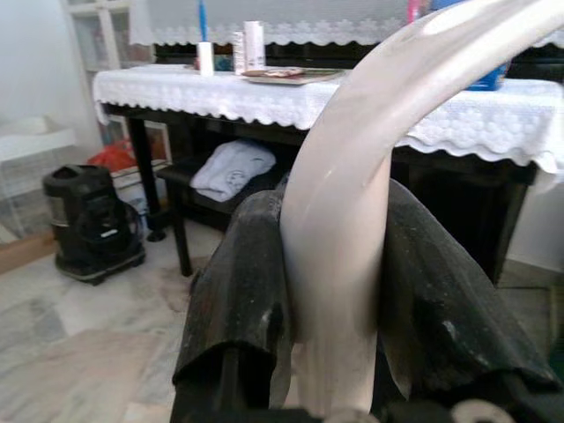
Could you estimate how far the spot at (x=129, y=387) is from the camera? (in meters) Estimated at 0.970 m.
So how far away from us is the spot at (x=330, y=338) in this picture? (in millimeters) The spot at (x=330, y=338) sits about 75 mm away.
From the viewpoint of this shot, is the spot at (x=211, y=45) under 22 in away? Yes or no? No.
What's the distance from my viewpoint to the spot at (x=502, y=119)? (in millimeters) Its depth is about 651 mm.
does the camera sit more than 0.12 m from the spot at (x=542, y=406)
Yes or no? No.
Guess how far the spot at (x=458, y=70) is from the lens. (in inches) 3.2 in or so.
